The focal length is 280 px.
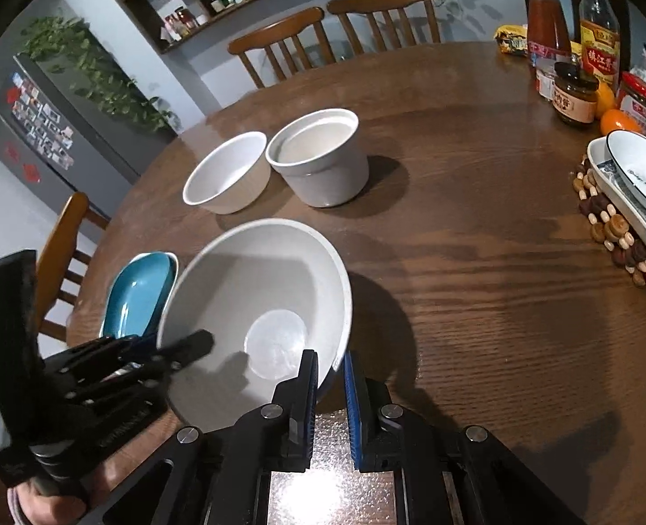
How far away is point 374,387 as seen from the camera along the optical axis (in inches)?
3.57

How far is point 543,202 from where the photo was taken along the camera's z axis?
17.2cm

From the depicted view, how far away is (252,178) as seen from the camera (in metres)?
0.268

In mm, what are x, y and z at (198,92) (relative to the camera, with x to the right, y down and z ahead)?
(-683, -952, 1197)

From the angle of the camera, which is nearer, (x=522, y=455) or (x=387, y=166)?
(x=522, y=455)

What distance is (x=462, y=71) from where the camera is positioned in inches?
12.79

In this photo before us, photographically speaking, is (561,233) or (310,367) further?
(561,233)

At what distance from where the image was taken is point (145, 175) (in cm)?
61.2

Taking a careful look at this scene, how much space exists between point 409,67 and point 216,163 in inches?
14.18

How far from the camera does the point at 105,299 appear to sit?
36.1 cm

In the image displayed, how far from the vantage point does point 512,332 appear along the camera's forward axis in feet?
0.457

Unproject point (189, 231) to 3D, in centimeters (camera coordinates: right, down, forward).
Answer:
(-17.5, -4.3, 33.3)

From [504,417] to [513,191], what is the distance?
0.177m

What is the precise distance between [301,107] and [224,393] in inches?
16.86

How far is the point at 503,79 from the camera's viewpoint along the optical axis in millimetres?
283

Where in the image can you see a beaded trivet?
[615,225]

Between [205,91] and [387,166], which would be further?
[205,91]

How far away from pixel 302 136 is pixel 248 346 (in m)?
0.196
